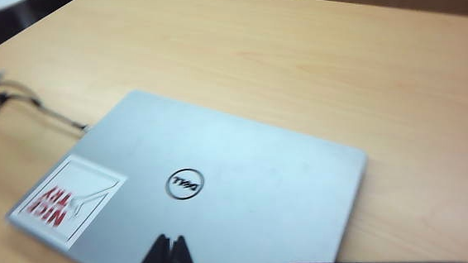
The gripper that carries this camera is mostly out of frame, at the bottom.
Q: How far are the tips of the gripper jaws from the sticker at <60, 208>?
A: 34.5 centimeters from the fingertips.
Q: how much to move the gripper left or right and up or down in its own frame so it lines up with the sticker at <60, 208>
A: Shift 15.2 centimeters to the left and 22.0 centimeters down.
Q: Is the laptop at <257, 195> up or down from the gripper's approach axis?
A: To aim directly at the laptop at <257, 195>, the end effector must shift, in its own frame, down.
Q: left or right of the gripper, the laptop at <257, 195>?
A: Right, as far as I can tell.
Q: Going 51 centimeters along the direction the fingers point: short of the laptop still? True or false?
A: false
